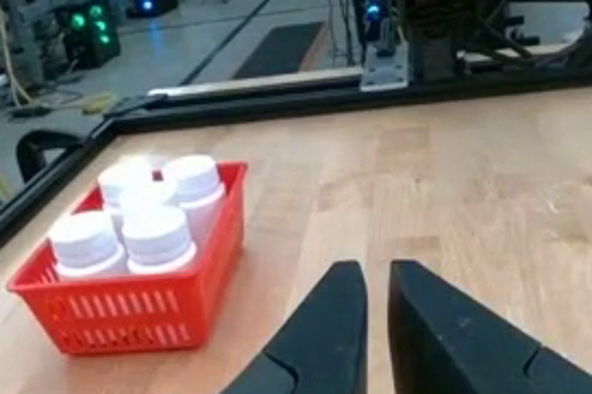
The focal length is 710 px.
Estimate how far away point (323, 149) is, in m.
0.658
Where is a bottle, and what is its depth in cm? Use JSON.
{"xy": [194, 175], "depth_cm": 45.7}
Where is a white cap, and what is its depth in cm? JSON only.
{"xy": [155, 227], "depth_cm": 38.9}
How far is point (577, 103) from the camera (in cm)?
65.9
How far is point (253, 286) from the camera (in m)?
0.455
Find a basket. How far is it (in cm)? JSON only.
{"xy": [131, 314], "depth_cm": 38.9}
